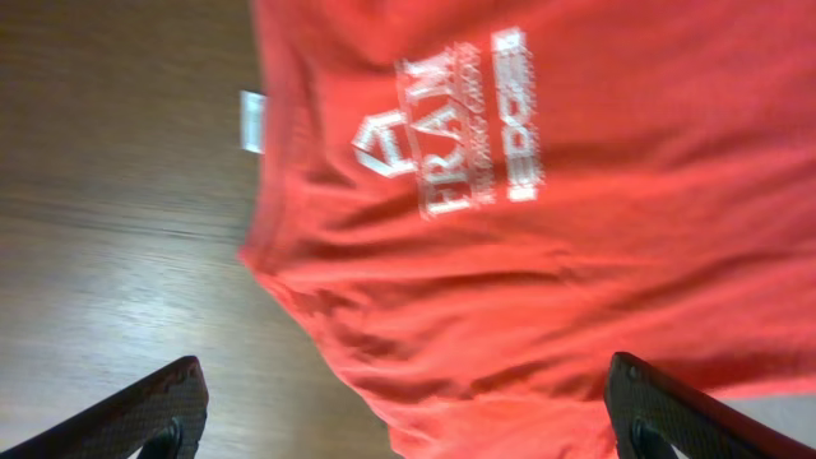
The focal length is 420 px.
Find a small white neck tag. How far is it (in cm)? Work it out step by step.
Location: (255, 121)
Edge pixels: (253, 92), (253, 152)
Size in pixels = 152 - 92 = 60 px
Physical size ≈ 3.4 cm
Depth = focal length * physical size / size in pixels = 420 * 3.4 / 60 = 23.8 cm
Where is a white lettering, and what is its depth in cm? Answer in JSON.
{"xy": [454, 128], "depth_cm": 23.7}
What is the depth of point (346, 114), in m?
0.238
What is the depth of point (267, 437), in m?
0.342
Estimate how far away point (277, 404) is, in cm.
32.7
